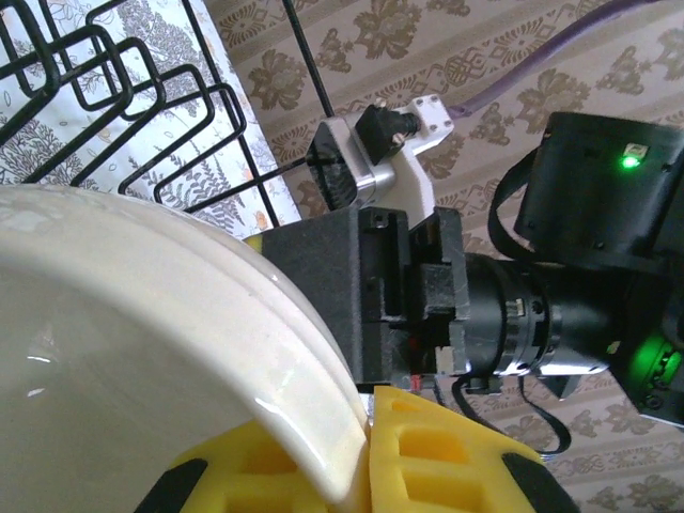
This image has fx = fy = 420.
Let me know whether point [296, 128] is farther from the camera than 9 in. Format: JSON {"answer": true}
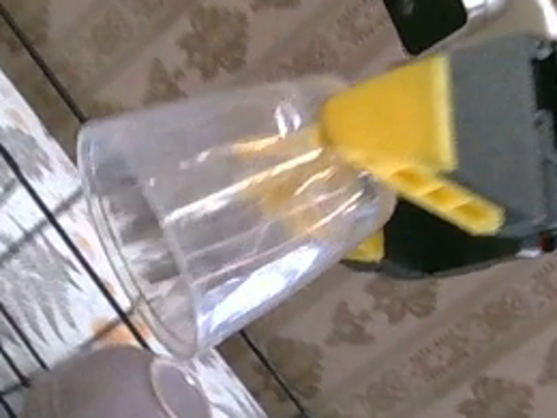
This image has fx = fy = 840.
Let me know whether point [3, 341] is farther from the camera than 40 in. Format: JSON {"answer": false}
